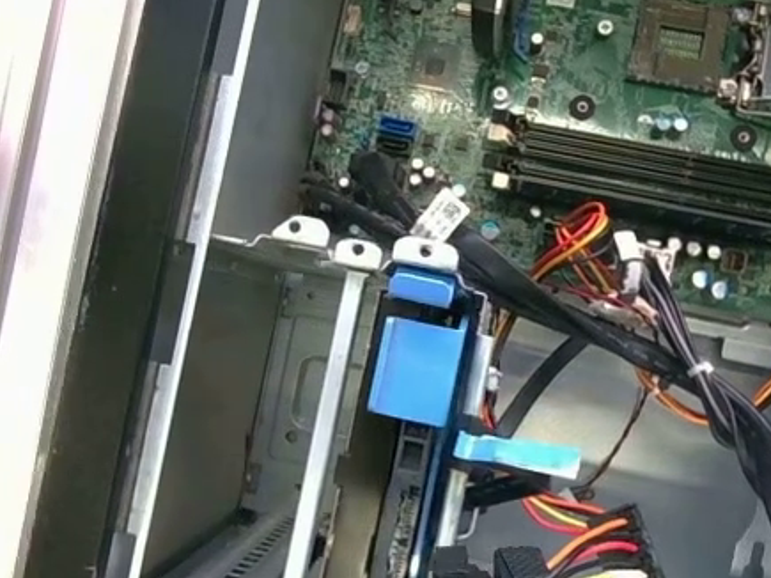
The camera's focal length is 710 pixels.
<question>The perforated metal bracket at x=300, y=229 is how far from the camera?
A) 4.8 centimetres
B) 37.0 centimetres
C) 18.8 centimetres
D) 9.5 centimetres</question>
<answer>C</answer>
